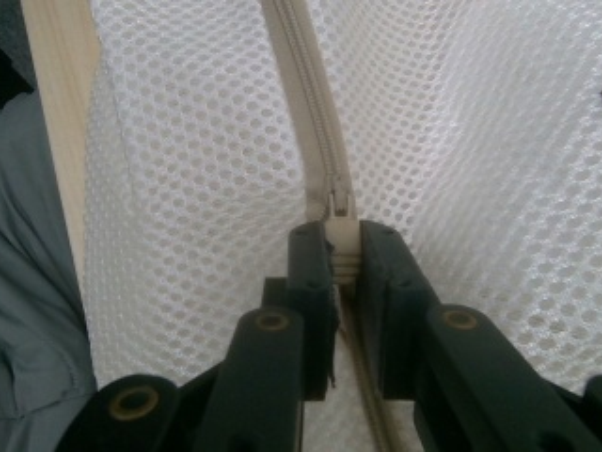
- Say the depth of the zipper. Give it in centimetres.
- 10.2 cm
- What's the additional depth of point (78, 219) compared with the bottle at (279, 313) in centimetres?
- not in the image
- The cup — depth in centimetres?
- can't see any cup
- Is distance camera to point (582, 100) smaller than 5.9 cm? Reply YES or NO.
- NO
